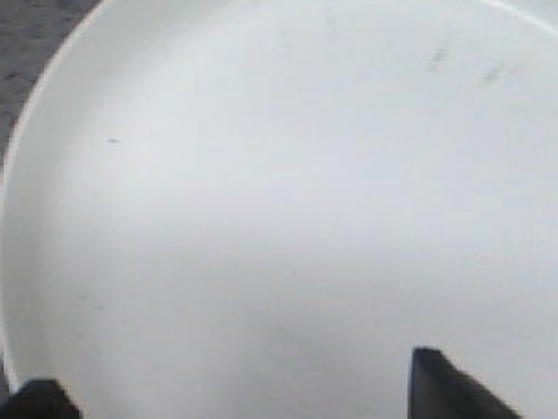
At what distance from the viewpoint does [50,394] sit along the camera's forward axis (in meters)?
0.109

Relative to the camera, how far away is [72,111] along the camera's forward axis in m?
0.220

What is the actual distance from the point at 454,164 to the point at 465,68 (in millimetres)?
27

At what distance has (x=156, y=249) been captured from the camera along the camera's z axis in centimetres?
22.1

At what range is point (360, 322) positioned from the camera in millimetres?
216

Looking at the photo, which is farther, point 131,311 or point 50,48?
point 50,48

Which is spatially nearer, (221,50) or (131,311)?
(131,311)

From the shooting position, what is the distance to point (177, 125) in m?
0.232

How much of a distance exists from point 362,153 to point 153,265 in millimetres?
61

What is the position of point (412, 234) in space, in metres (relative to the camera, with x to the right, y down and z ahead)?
(0.033, 0.006, 0.225)

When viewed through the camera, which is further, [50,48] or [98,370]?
[50,48]

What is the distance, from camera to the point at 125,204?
8.81 inches

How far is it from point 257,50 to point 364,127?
3.5 cm

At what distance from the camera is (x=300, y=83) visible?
9.38 inches

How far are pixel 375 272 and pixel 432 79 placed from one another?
56mm

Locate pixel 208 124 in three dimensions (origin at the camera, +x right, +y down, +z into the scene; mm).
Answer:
(-18, -22, 233)

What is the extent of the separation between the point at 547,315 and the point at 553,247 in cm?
1.7

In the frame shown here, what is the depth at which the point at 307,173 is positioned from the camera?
0.229 m

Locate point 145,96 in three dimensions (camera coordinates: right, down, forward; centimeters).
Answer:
(-3.4, -2.9, 23.2)

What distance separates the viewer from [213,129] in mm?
233

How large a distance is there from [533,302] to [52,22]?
0.476 ft
